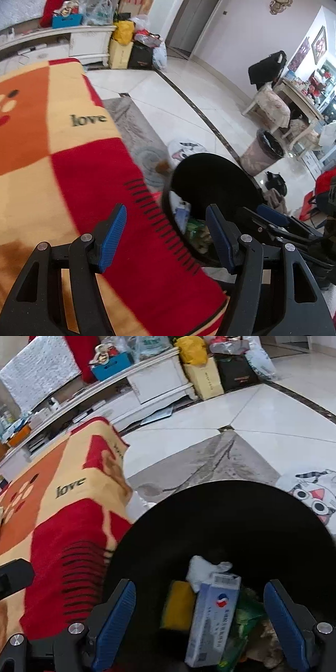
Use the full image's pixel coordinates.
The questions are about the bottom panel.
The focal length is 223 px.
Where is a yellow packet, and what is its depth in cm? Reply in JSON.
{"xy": [178, 605], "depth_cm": 27.4}
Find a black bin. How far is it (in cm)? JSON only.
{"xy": [320, 544], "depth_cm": 16.6}
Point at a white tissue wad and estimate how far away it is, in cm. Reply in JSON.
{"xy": [201, 569], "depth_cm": 28.3}
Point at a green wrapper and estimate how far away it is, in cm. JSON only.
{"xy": [238, 635], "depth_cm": 26.7}
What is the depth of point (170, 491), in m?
1.003
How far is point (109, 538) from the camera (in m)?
0.248
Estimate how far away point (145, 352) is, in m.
1.232
